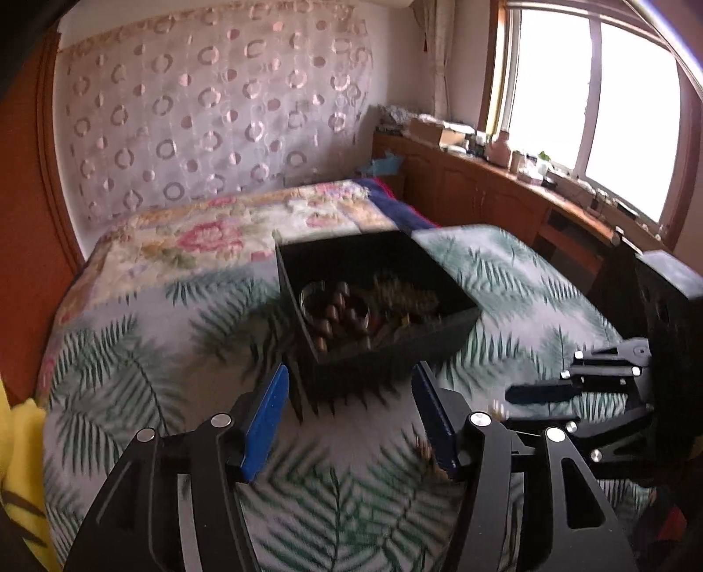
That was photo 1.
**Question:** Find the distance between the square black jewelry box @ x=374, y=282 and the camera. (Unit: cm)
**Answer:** Maybe 27.4 centimetres.

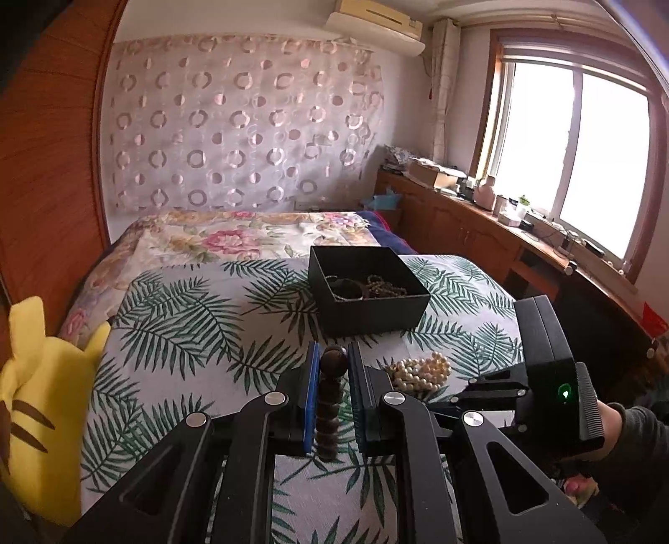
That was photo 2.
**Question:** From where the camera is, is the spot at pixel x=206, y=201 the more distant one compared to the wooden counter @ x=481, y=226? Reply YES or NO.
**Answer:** YES

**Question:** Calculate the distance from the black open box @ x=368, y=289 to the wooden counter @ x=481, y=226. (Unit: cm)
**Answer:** 132.1 centimetres

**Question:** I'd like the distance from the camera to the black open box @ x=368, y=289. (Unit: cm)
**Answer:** The depth is 37.8 centimetres.

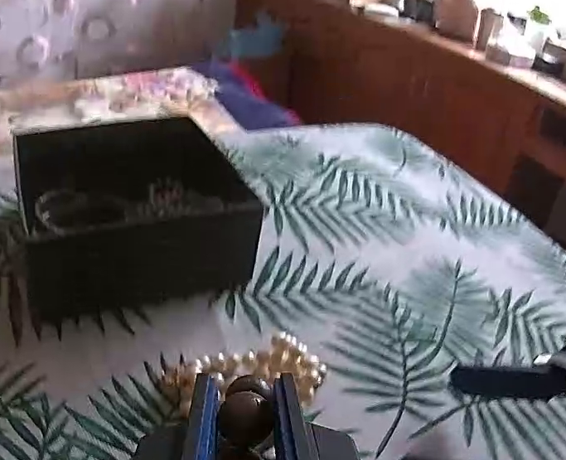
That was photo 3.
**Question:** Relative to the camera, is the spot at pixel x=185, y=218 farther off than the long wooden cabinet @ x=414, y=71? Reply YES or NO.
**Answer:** NO

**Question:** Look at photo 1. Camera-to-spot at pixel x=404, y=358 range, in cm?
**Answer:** 17.5 centimetres, roughly.

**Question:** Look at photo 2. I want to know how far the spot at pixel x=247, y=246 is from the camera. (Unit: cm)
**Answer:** Its depth is about 104.8 centimetres.

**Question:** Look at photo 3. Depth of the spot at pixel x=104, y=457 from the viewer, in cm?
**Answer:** Depth: 19.2 centimetres.

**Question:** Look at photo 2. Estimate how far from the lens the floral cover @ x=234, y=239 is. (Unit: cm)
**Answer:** The floral cover @ x=234, y=239 sits about 110.7 centimetres away.

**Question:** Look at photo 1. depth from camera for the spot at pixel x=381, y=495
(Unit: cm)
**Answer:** Maybe 13.2 centimetres.

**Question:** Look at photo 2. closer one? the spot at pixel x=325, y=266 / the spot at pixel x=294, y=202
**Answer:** The spot at pixel x=325, y=266 is in front.

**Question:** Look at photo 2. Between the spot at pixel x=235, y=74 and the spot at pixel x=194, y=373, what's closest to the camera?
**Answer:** Should be the spot at pixel x=194, y=373.

